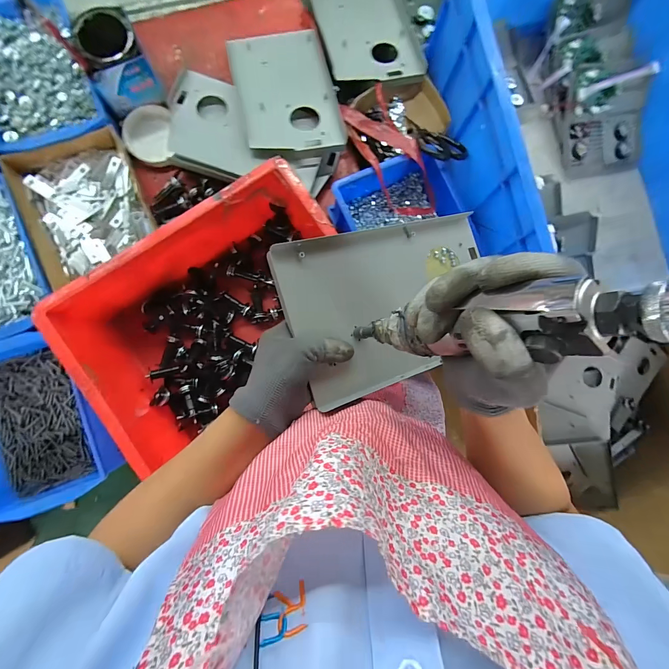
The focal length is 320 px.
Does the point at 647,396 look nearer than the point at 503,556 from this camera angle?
No

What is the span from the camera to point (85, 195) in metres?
0.555

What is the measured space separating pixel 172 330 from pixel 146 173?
297 millimetres

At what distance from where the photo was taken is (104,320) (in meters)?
0.473

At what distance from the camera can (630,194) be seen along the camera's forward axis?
2.034ft

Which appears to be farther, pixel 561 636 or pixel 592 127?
pixel 592 127

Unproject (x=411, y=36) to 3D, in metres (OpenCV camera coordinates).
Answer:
(0.144, -0.560, 0.600)

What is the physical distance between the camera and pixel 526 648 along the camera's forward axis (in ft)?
0.437

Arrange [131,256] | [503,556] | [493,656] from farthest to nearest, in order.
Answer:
[131,256] > [503,556] > [493,656]

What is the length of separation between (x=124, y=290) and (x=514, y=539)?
0.538 meters

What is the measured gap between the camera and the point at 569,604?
15.1 centimetres

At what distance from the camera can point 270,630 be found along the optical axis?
133 millimetres

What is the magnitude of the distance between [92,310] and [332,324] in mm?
362

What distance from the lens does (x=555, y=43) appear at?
56.9 centimetres

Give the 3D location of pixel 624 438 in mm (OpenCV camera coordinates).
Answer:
(874, 312, 962)

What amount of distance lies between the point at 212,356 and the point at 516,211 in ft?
1.756

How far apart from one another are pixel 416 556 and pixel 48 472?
0.639m

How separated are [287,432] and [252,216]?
39.7cm

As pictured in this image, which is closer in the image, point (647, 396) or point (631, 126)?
point (631, 126)

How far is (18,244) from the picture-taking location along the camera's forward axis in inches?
20.00

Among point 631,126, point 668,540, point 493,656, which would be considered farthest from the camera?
point 668,540

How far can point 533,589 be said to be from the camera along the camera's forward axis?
5.95 inches

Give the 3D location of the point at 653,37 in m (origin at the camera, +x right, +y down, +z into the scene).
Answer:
(0.551, -0.514, 0.552)
